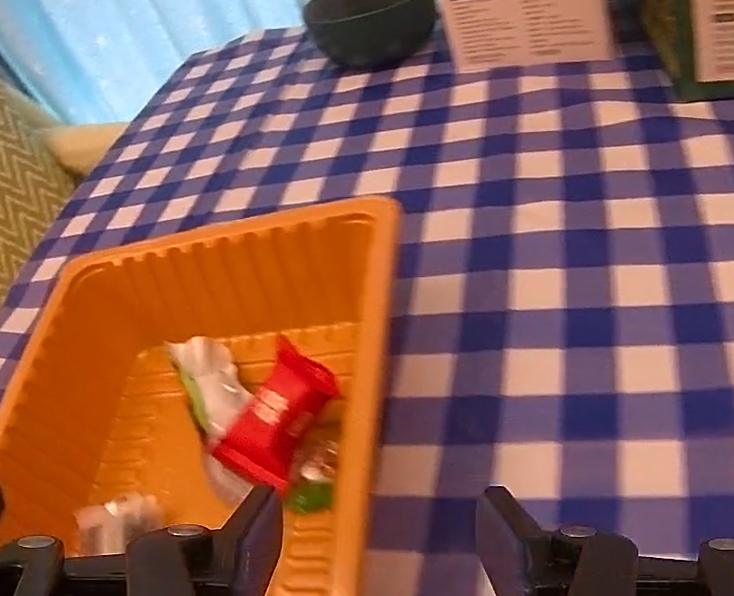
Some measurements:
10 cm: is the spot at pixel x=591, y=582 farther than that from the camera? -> No.
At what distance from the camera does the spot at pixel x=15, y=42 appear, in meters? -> ~1.248 m.
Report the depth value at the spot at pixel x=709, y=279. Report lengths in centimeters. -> ~32.9 cm.
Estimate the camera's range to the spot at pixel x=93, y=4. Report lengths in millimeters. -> ~1112 mm.
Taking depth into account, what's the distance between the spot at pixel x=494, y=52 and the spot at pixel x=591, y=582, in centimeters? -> ~52.1 cm.
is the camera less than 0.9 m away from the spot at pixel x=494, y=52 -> Yes.
